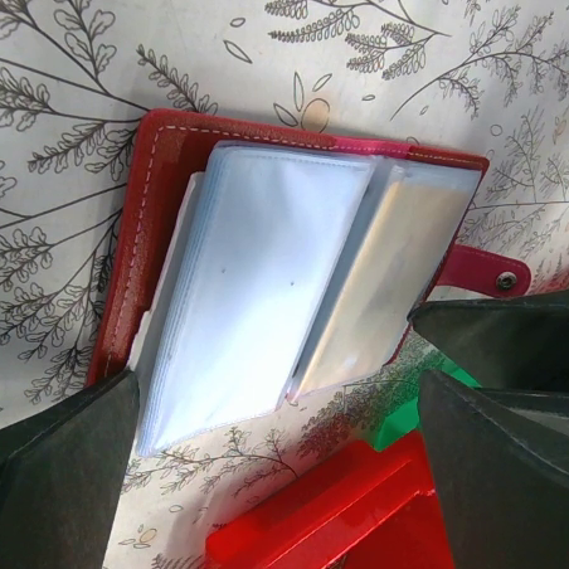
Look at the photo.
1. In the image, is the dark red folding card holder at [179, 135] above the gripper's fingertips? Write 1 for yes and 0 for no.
1.
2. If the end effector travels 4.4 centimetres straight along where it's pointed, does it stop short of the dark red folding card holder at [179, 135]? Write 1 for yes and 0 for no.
0
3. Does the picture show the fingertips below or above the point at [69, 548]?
In the picture, the fingertips are above the point at [69, 548].
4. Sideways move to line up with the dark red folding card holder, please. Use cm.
From here, 2.1 centimetres to the left.
